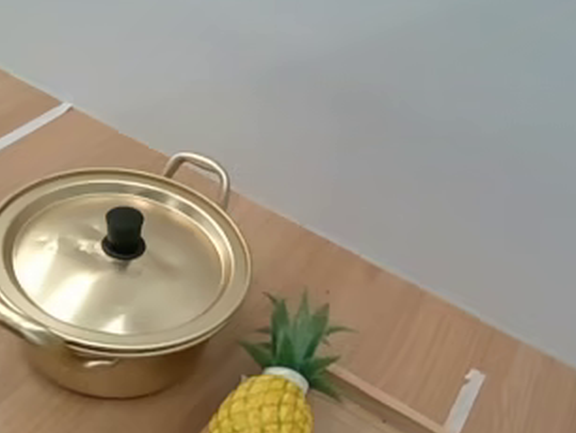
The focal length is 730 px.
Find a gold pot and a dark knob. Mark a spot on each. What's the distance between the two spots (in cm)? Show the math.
Gold pot: pixel (115, 266), depth: about 45.3 cm
Dark knob: pixel (123, 219), depth: about 45.1 cm
Gap across the image: about 2.9 cm
Depth gap = 45.3 - 45.1 = 0.2 cm
Total distance = sqrt(gap across the image^2 + depth gap^2) = sqrt(2.9^2 + 0.2^2) = 2.9 cm
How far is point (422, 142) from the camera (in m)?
0.538
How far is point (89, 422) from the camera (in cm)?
45.7
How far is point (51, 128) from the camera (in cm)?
67.7
